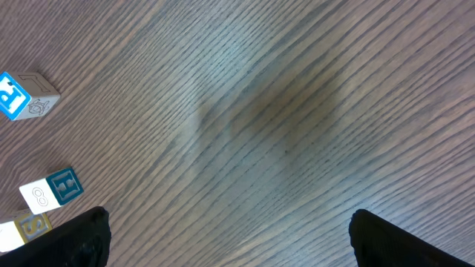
1. how far left or right do the fingers have to go to be in line with the blue-faced cube at 28,95
17.7 cm left
2. If the hand keeps moving straight where it points, how far until the fingertips are level with the blue-faced cube at 28,95?
12.5 cm
